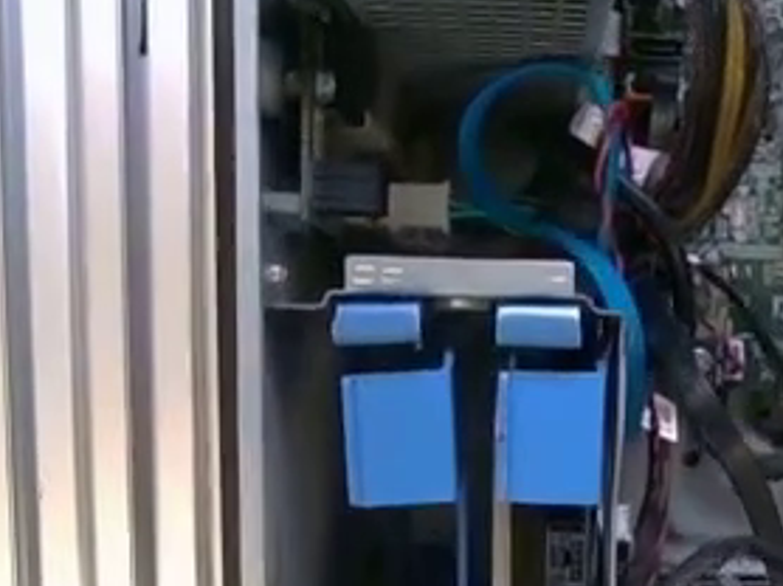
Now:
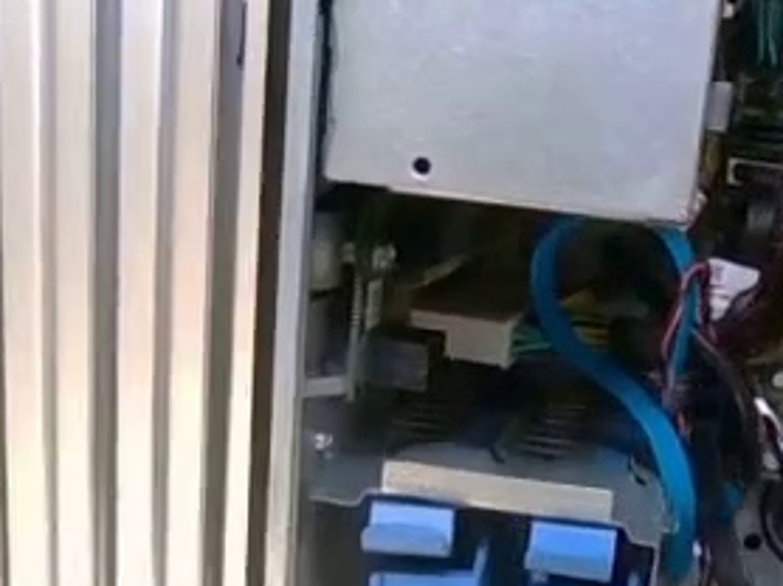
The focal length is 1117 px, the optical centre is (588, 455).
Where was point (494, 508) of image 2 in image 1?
[458, 296]
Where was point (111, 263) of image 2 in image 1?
[23, 256]
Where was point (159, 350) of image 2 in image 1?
[77, 339]
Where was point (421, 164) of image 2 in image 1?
out of view
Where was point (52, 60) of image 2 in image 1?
out of view
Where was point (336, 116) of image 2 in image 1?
out of view
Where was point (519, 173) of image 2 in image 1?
out of view
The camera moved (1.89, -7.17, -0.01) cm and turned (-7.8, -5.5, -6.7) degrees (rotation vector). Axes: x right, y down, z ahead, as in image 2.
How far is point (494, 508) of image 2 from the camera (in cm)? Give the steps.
Match in image 1: (458, 296)
Lens distortion: small
Without the rotation = (458, 296) rotated by (7.8, 5.5, 6.7) degrees = (592, 130)
Parallax in y = 130 - 508 = -378 px
Pixels from centre = 130 - 455 = -325 px
Depth = (focal length * move down - pixels from centre * move ahead) / parallax = (1117 * (-7.17) - (-325) * (-0.01)) / (-378) = (-8008.89 - 3.25) / (-378) = -8012.14 / (-378) = 21.2 cm
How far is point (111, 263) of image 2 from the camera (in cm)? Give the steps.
Match in image 1: (23, 256)
Lens distortion: small
Without the rotation = (23, 256) rotated by (7.8, 5.5, 6.7) degrees = (169, 47)
Parallax in y = 47 - 263 = -216 px
Pixels from centre = 47 - 455 = -408 px
Depth = (focal length * move down - pixels from centre * move ahead) / parallax = (1117 * (-7.17) - (-408) * (-0.01)) / (-216) = (-8008.89 - 4.08) / (-216) = -8012.97 / (-216) = 37.1 cm
